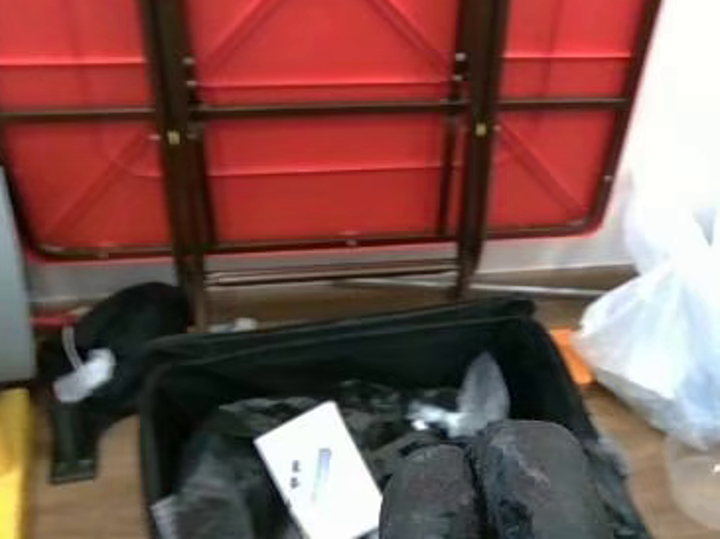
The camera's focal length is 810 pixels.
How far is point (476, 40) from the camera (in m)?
0.983
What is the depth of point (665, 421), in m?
1.212
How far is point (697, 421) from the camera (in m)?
1.189
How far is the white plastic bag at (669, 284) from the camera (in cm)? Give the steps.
Actual size ~ 33.5 cm
Edges: (652, 423), (679, 204)
Size in pixels = sqrt((679 - 652)**2 + (423 - 204)**2) = 221 px
Depth = focal length * actual size / size in pixels = 810 * 33.5 / 221 = 122.8 cm
